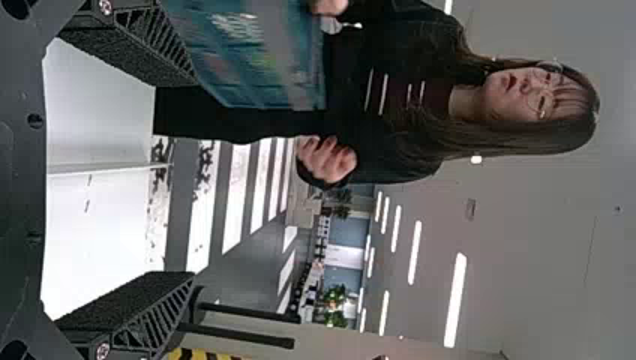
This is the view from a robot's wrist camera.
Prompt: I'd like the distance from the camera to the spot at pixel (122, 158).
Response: About 51 cm.

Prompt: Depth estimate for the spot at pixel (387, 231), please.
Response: I'd estimate 983 cm.

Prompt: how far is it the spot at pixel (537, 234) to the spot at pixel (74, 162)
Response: Around 306 cm.

